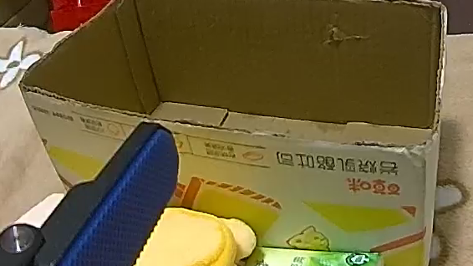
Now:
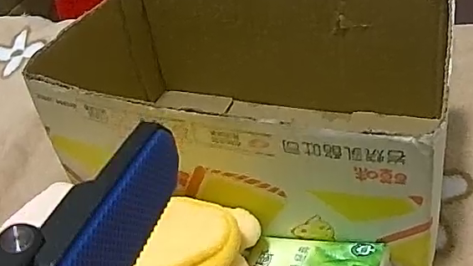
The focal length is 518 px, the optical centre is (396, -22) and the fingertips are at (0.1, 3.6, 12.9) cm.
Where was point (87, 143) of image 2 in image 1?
[83, 154]
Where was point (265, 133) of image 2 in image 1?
[259, 145]
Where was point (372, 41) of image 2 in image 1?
[366, 51]
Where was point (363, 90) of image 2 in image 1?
[357, 100]
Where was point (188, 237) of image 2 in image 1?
[184, 247]
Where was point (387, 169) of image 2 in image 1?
[380, 180]
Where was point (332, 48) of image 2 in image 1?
[326, 58]
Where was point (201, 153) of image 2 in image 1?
[196, 165]
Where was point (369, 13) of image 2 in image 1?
[363, 25]
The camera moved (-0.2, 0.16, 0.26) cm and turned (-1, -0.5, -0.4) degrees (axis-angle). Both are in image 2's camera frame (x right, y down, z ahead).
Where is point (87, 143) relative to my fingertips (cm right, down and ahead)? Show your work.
In image 1: (83, 154)
Lens distortion: too large to triangulate
Depth: about 24.9 cm
Right of the camera: about -17.9 cm
Down from the camera: about 9.6 cm
Offset = (right, down, depth) - fingertips = (-17.9, 9.6, 24.9) - (0.1, 3.6, 12.9) = (-18.0, 6.0, 12.0) cm
If I closed now, would that point be between the fingertips? no
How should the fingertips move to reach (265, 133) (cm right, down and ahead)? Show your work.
In image 1: (259, 145)
Lens distortion: too large to triangulate
Depth: about 22.1 cm
Right of the camera: about -5.9 cm
Down from the camera: about 7.0 cm
Offset = (right, down, depth) - fingertips = (-5.9, 7.0, 22.1) - (0.1, 3.6, 12.9) = (-6.0, 3.4, 9.2) cm
If I closed now, would that point be between the fingertips? no
